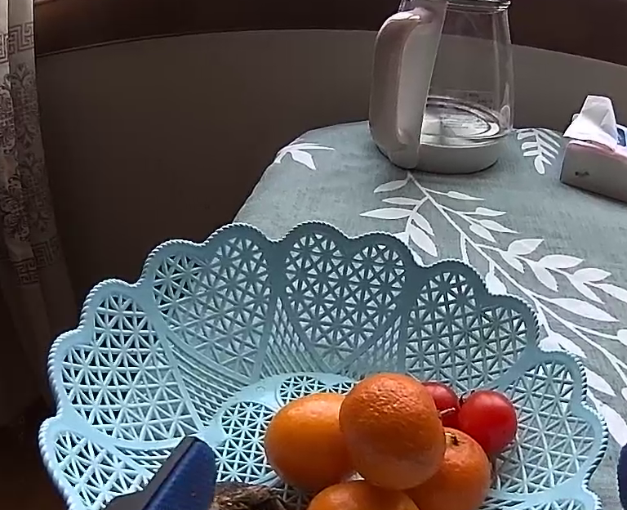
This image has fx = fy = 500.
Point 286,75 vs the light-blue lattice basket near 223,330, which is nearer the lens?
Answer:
light-blue lattice basket near 223,330
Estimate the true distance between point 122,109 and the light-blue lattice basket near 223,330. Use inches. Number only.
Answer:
28.1
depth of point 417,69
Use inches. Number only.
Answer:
17.3
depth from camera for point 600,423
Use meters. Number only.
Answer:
0.163
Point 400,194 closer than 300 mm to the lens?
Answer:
nope
